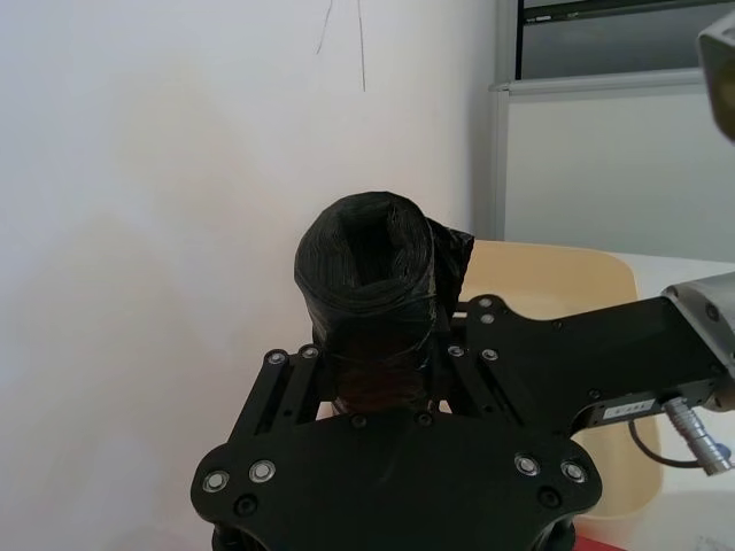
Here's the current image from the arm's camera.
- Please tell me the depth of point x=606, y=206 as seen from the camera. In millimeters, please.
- About 871mm
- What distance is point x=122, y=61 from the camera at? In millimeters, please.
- About 175mm
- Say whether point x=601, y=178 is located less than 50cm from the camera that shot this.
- No
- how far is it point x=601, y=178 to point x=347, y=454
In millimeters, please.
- About 903mm
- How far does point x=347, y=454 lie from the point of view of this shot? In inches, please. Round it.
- About 4in
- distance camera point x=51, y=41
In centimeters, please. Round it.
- About 15cm
